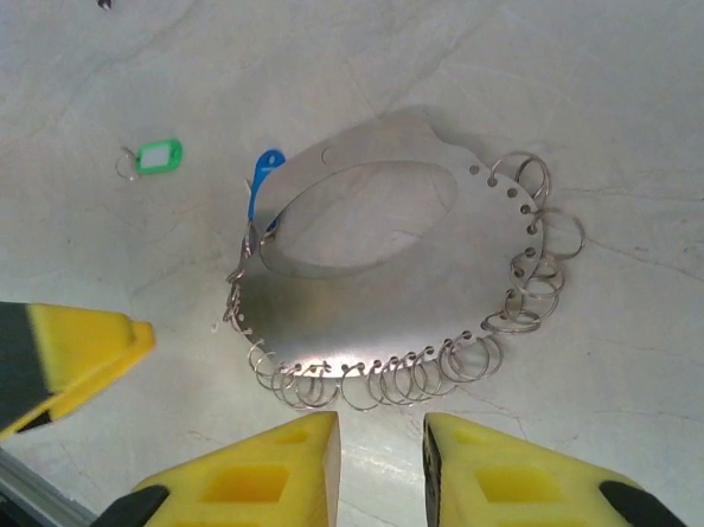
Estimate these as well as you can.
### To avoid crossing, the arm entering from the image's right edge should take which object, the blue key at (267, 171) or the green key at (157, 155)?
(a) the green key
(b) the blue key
(b) the blue key

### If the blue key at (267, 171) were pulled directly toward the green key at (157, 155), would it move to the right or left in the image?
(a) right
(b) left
(b) left

